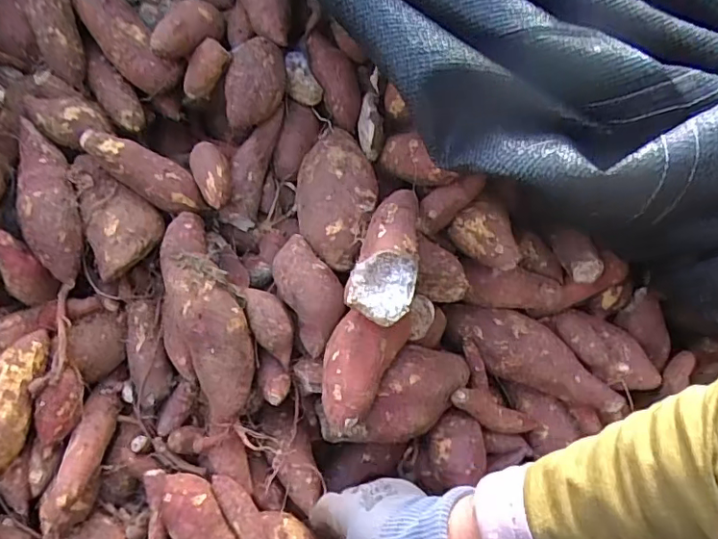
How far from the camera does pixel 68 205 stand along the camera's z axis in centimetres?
49.5

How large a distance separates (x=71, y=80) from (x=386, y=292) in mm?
389

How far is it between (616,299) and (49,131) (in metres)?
0.631

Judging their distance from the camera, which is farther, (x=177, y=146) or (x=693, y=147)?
(x=177, y=146)

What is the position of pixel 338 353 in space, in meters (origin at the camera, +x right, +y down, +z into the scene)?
(-0.018, 0.075, 0.479)

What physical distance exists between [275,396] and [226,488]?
0.296 ft

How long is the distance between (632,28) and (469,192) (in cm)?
20.2

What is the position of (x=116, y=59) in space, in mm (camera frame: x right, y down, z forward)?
(-247, -214, 549)

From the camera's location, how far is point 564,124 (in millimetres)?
473

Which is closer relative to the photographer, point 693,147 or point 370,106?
point 693,147

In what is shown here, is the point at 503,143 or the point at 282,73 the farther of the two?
the point at 282,73

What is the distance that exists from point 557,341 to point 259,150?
1.246ft

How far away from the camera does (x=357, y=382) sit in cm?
47.7

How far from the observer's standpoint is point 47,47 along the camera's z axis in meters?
0.530

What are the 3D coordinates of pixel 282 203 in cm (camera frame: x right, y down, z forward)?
(-8.6, -7.3, 60.0)

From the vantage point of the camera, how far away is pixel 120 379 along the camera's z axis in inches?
21.45

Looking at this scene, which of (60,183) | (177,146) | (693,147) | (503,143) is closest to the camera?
(693,147)

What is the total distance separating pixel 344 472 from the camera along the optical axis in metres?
0.578

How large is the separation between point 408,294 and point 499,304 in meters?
0.172

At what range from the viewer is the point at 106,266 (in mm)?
495

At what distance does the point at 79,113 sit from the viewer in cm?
51.3

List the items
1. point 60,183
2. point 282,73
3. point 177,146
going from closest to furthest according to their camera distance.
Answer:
point 60,183, point 282,73, point 177,146

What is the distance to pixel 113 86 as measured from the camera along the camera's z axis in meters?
0.557
